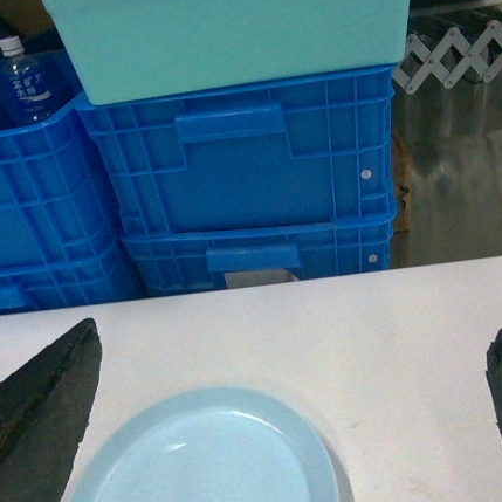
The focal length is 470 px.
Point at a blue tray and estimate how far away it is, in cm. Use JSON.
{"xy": [210, 449], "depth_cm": 35.6}
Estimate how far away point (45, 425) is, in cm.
7.7
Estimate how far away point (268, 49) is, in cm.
42.0
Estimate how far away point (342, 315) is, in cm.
46.7
